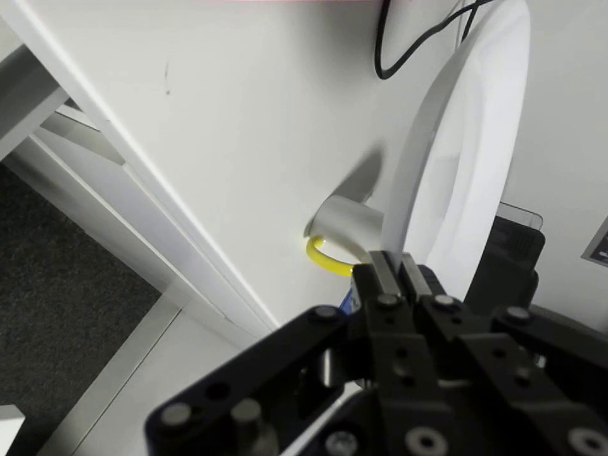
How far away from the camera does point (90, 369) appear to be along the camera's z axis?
61.05 inches

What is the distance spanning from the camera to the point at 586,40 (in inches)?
24.99

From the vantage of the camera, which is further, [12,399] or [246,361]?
[12,399]

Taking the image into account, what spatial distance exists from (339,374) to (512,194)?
0.991 m

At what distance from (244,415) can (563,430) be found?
0.055m

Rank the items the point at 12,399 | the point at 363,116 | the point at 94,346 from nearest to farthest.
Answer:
the point at 363,116 < the point at 12,399 < the point at 94,346

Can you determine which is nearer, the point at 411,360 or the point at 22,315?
the point at 411,360

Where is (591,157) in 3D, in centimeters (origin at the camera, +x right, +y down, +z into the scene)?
(52.8, -12.9, 79.4)

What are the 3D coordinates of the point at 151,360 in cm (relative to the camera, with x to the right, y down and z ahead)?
(-56.3, 48.8, 160.2)

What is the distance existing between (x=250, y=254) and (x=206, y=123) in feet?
0.509

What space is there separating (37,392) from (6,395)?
0.342 feet

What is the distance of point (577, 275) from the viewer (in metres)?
1.101

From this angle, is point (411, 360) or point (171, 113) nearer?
point (411, 360)

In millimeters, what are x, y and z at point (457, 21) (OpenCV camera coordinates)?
(235, -317, 664)

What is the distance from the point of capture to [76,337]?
1.441 metres

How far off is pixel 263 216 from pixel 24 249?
3.463 ft

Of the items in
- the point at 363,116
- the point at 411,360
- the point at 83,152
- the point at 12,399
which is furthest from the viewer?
the point at 12,399

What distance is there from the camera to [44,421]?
4.793ft

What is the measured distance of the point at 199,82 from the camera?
29.1 centimetres

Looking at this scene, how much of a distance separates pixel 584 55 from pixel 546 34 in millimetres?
65

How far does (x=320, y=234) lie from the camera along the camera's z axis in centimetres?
50.5

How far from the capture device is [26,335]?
50.61 inches

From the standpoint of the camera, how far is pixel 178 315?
65.43 inches
